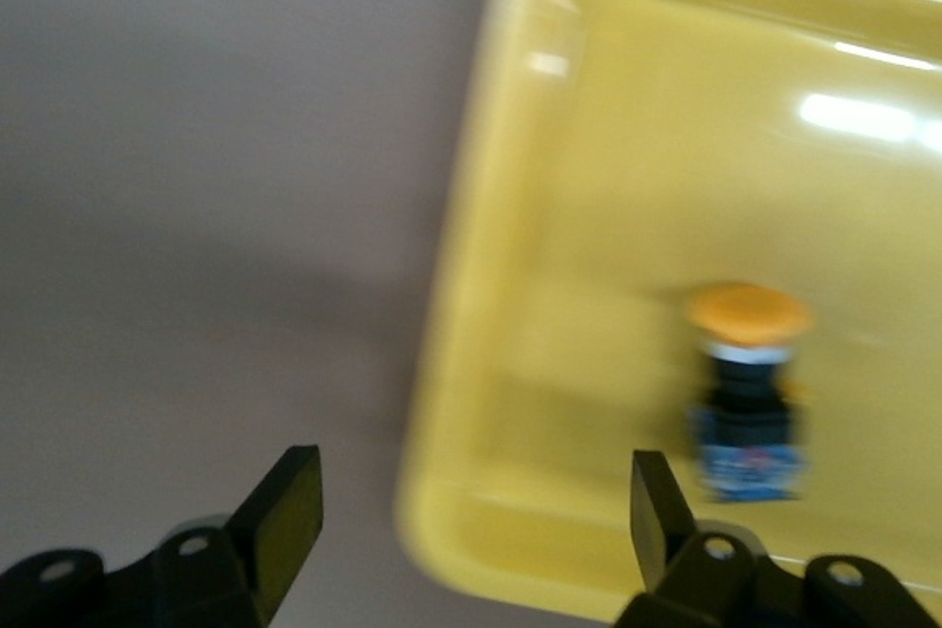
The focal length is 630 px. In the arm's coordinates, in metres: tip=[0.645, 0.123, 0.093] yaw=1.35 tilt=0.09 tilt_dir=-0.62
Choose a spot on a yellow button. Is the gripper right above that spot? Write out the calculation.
Yellow button: pixel (750, 314)
Where the gripper would land: (500, 346)
Gap right in the image: about 0.092 m
Gap up in the image: about 0.020 m
Image right, in the arm's axes = (cos(yaw), sin(yaw)) = (cos(1.35), sin(1.35)) = (0.219, 0.976)
Image up, in the arm's axes = (-sin(yaw), cos(yaw)) = (-0.976, 0.219)
Move = gap right * image right + gap up * image up = 0.092 * (0.219, 0.976) + 0.020 * (-0.976, 0.219) = (0.001, 0.094) m
New position = tip + move = (0.645, 0.123) + (0.001, 0.094) = (0.646, 0.217) m
Length of the move = sqrt(0.001^2 + 0.094^2) = 0.094 m
Lined up (within 0.02 m)? 0.094 >= 0.02, so no
